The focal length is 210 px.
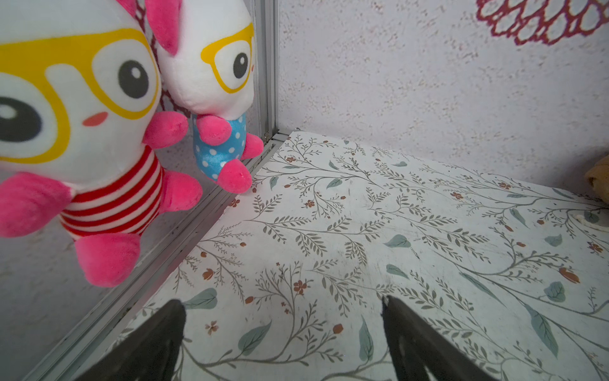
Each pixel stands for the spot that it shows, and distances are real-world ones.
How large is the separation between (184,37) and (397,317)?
0.212 meters

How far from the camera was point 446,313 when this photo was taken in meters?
0.192

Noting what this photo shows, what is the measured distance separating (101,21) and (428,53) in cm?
38.2

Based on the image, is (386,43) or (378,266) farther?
(386,43)

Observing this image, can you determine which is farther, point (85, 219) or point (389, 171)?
point (389, 171)

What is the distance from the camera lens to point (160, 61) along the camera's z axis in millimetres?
168

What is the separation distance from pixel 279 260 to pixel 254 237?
1.60 inches

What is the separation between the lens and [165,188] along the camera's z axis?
0.194 meters

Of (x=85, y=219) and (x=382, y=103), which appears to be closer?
(x=85, y=219)

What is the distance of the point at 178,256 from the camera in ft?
0.771

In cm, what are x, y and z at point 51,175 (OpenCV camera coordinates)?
(-13.1, -0.6, 11.7)

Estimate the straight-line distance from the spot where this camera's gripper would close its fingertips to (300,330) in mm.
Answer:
109

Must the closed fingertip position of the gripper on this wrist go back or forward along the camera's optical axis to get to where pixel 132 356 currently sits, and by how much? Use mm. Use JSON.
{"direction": "back", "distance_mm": 31}

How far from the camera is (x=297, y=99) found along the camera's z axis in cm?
43.5

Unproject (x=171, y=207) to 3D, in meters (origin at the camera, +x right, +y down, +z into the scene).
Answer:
(-0.112, 0.017, 0.202)

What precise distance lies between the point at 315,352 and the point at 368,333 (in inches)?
1.90

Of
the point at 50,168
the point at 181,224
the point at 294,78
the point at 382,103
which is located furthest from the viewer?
the point at 294,78

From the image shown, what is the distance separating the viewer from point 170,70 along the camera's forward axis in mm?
170

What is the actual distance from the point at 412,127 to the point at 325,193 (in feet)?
0.698

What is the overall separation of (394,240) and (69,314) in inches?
13.13

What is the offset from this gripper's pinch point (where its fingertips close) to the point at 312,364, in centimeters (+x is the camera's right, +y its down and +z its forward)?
(1.8, 7.8, 7.1)

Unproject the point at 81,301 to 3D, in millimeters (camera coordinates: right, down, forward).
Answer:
(-196, 100, 201)

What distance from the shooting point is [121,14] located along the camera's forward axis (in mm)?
120

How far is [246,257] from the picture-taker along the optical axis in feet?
0.765

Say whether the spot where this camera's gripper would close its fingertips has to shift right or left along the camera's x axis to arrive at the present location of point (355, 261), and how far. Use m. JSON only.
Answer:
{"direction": "right", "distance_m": 0.070}

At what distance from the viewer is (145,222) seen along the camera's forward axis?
0.587 feet

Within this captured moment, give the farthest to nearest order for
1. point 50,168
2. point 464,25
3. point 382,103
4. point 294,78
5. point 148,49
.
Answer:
point 294,78 → point 382,103 → point 464,25 → point 148,49 → point 50,168
